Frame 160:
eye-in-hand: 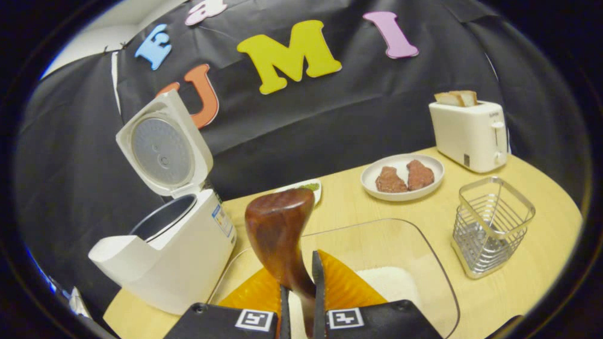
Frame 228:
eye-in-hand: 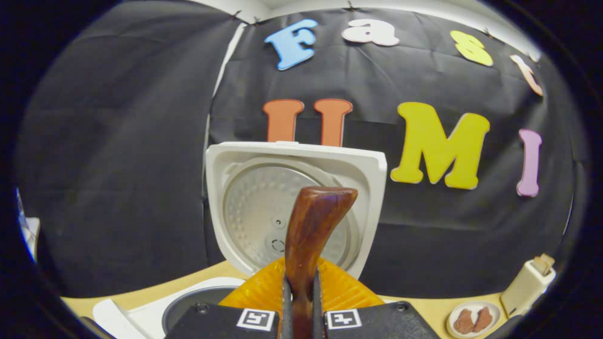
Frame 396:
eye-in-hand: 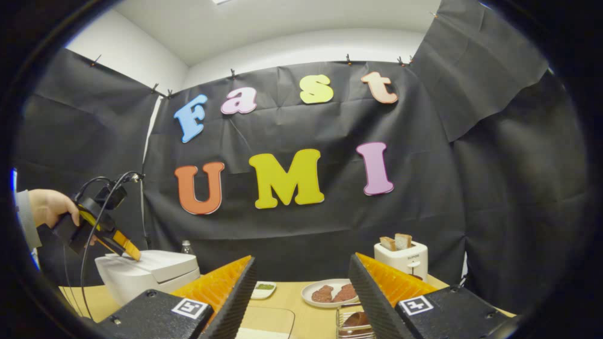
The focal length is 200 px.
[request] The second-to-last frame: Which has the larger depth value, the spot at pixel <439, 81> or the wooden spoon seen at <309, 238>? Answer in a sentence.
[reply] The spot at pixel <439, 81> is the farther one.
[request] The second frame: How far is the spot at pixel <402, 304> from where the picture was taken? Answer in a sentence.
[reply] The camera is 5.7 centimeters from the spot at pixel <402, 304>.
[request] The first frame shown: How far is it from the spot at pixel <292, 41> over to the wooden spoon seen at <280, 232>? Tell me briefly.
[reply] roughly 79.1 centimeters
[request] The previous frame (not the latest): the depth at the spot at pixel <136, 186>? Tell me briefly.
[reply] Depth: 51.5 centimeters.
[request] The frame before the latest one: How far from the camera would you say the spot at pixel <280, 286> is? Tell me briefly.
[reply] 9.1 centimeters.
